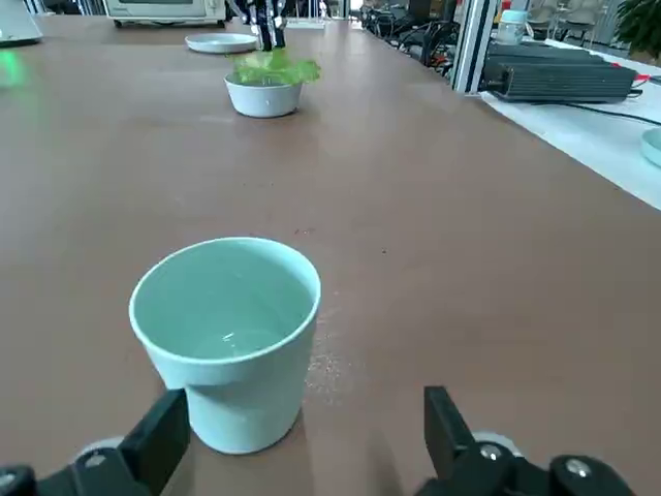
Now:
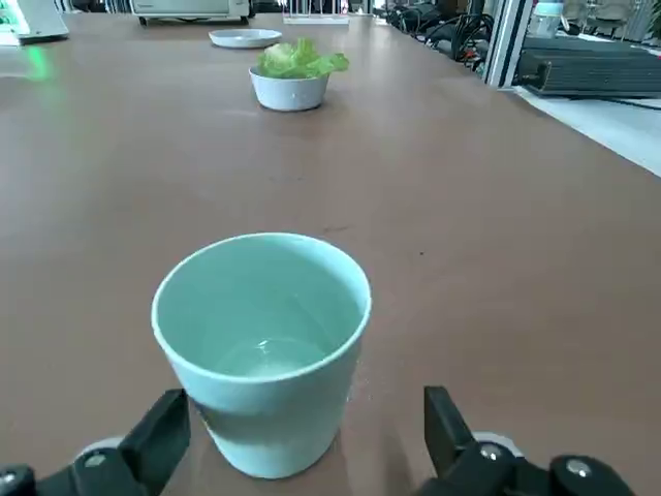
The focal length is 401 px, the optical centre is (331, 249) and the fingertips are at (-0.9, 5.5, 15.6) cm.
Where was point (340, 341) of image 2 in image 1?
[294, 328]
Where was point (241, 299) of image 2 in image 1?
[210, 296]
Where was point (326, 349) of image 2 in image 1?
[283, 336]
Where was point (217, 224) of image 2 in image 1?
[190, 230]
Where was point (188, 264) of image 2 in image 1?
[162, 267]
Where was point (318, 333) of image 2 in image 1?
[279, 324]
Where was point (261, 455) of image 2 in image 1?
[228, 431]
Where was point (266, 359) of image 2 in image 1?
[235, 350]
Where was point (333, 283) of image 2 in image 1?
[291, 279]
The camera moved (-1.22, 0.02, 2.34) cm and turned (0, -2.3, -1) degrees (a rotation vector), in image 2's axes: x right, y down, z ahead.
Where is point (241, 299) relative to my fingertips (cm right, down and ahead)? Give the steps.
In image 1: (210, 296)
Lens distortion: small
Corrected for the turn = (210, 296) rotated by (0, 2.3, 1) degrees = (227, 294)
Shift in x = 227 − 241 = -14 px
Pixels from centre = 227 − 331 = -104 px
Depth = (focal length × move right − pixels from centre × move ahead) / shift = (401 × (-1.22) − (-104) × 2.34) / (-14) = (-489.22 − (-243.36)) / (-14) = -245.86 / (-14) = 17.6 cm
Right of the camera = (x − centre x) × depth / focal length = (241 − 331) × 17.6 / 401 = -4.0 cm
Down from the camera = (y − centre y) × depth / focal length = (299 − 249) × 17.6 / 401 = 2.2 cm
Offset = (right, down, depth) − fingertips = (-4.0, 2.2, 17.6) − (-0.9, 5.5, 15.6) = (-3.1, -3.3, 2.0) cm
Between the fingers? no
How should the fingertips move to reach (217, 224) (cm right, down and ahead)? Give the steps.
In image 1: (190, 230)
Lens distortion: small
Corrected for the turn = (190, 230) rotated by (0, 2.3, 1) degrees = (208, 228)
Shift in x = 208 − 217 = -9 px, too small to triangulate
Estimated depth ≈ 32.9 cm
Right of the camera = (x − centre x) × depth / focal length = (217 − 331) × 32.9 / 401 = -9.4 cm
Down from the camera = (y − centre y) × depth / focal length = (224 − 249) × 32.9 / 401 = -2.1 cm
Offset = (right, down, depth) − fingertips = (-9.4, -2.1, 32.9) − (-0.9, 5.5, 15.6) = (-8.5, -7.6, 17.3) cm
Between the fingers? no
